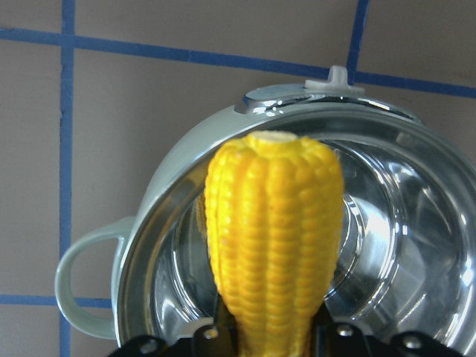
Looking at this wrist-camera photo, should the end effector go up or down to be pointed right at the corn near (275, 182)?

up

